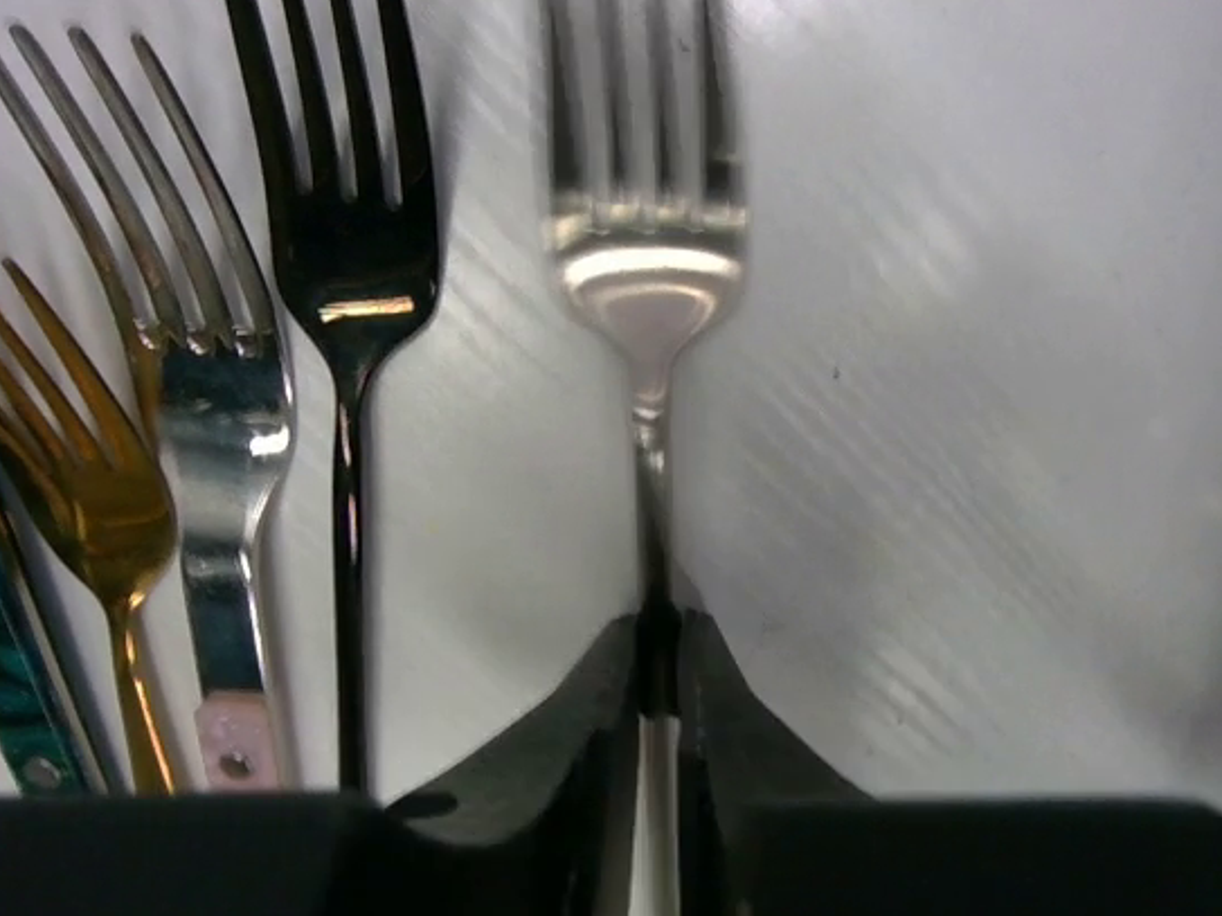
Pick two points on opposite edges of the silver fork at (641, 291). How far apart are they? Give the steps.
Actual span ≈ 2.4 cm
Endpoints: (562, 293), (740, 289)
Span in pixels = √((740 − 562)² + (293 − 289)²) = 178 px
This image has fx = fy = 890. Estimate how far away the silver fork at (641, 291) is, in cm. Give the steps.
Depth = focal length × actual span / span in pixels = 890 × 2.4 / 178 = 12.0 cm
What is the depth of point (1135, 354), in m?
0.12
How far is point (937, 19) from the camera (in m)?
0.11
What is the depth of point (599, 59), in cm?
10.9
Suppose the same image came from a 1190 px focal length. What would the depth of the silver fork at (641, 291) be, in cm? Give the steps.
Depth = focal length × actual span / span in pixels = 1190 × 2.4 / 178 = 16.0 cm
